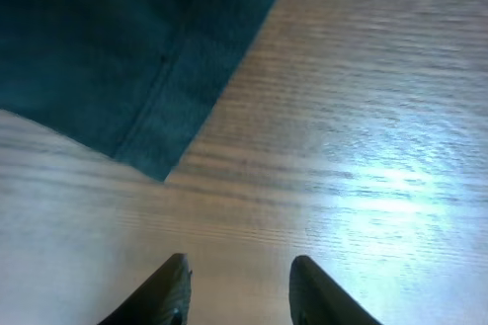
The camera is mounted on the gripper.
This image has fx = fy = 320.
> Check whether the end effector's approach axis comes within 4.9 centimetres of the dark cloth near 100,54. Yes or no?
No
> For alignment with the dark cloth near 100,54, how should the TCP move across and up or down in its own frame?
The alignment correction needed for the dark cloth near 100,54 in the gripper's own frame is 52 millimetres to the left and 55 millimetres up.
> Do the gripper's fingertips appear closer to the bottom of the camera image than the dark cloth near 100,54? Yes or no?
Yes.
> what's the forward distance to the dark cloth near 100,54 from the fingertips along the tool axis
The dark cloth near 100,54 lies ahead of the gripper tips, along the gripper axis, by 50 millimetres.
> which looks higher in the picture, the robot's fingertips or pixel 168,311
The robot's fingertips are higher in the picture.
